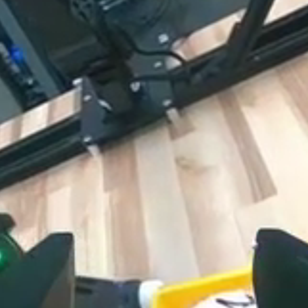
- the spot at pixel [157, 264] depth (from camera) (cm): 57.3
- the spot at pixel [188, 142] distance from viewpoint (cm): 70.9
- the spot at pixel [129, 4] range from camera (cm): 314.6
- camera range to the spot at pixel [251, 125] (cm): 67.8
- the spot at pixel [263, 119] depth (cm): 67.9
